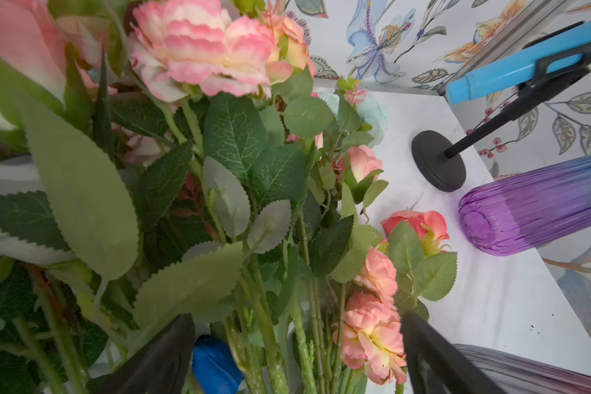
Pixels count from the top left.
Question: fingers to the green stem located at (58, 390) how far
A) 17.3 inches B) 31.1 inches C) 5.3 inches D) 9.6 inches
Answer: C)

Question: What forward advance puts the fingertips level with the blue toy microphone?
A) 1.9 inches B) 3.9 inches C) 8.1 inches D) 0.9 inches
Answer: C)

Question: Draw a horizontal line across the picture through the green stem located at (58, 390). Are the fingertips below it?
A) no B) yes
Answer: A)

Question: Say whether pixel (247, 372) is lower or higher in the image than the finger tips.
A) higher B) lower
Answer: B)

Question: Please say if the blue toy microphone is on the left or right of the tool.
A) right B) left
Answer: A)

